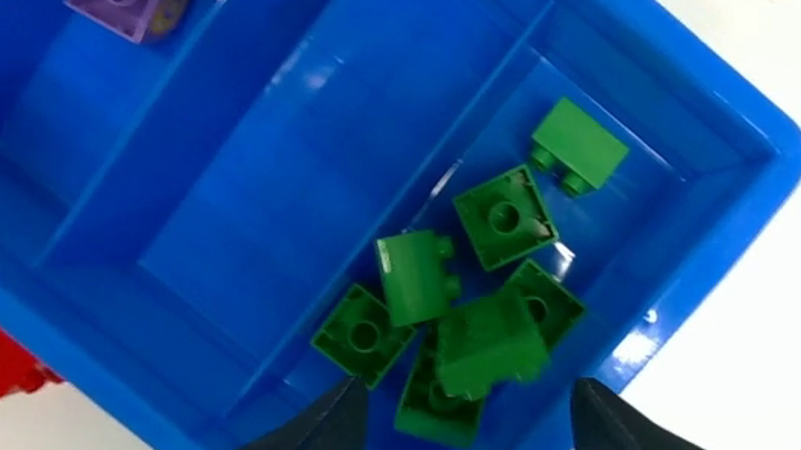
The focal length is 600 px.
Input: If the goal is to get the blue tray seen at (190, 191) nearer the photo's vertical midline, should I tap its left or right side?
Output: left
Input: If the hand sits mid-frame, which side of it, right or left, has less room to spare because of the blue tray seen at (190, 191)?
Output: left
